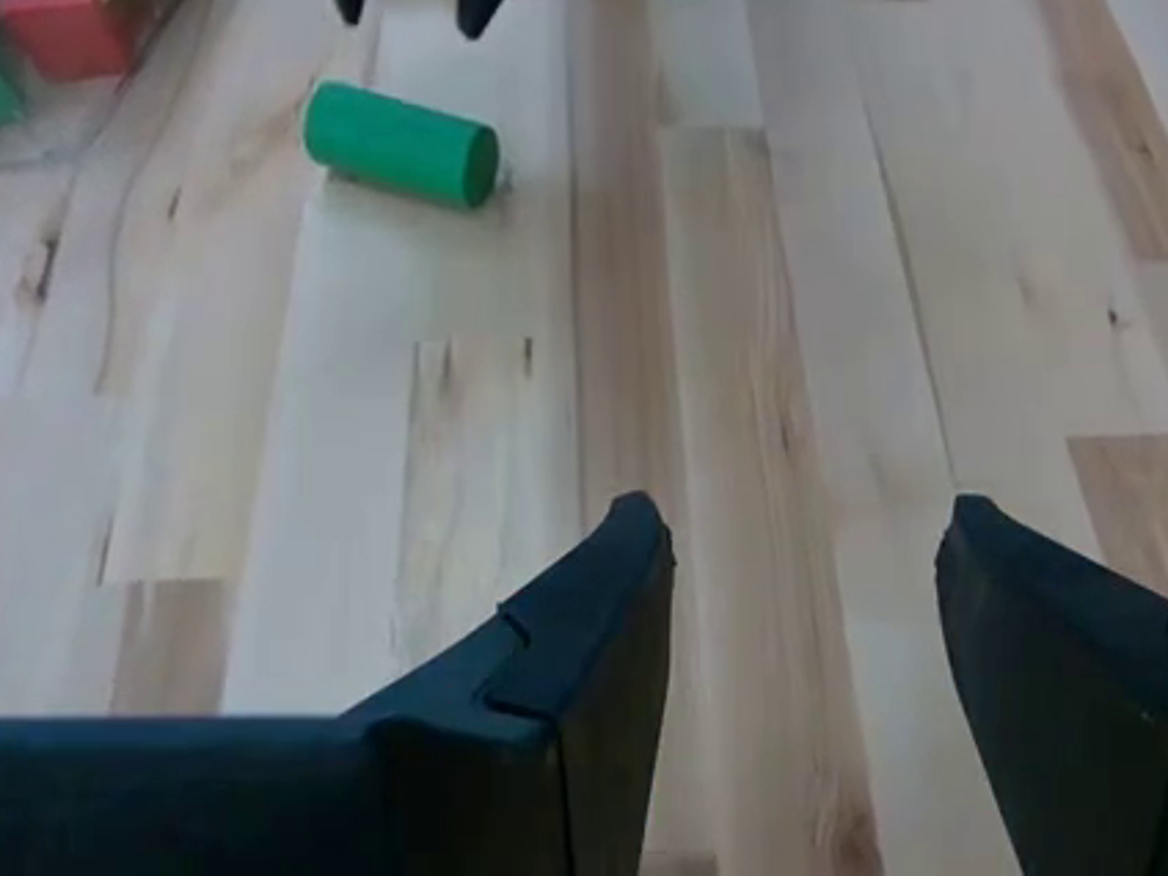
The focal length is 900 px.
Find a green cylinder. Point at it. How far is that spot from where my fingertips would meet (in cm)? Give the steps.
Where the fingertips would meet: pixel (802, 545), depth ≈ 11.0 cm
Green cylinder: pixel (414, 150), depth ≈ 30.6 cm
Ahead = object depth - fingertip depth = 30.6 - 11.0 = 19.6 cm
Right of the fingertips ≈ -11.5 cm
Down from the fingertips ≈ -10.2 cm
Straight-line distance = sqrt(ahead^2 + right^2 + down^2) = sqrt(19.6^2 + (-11.5)^2 + (-10.2)^2) = 24.9 cm
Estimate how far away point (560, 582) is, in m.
0.081
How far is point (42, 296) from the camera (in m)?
0.295
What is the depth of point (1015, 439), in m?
0.304
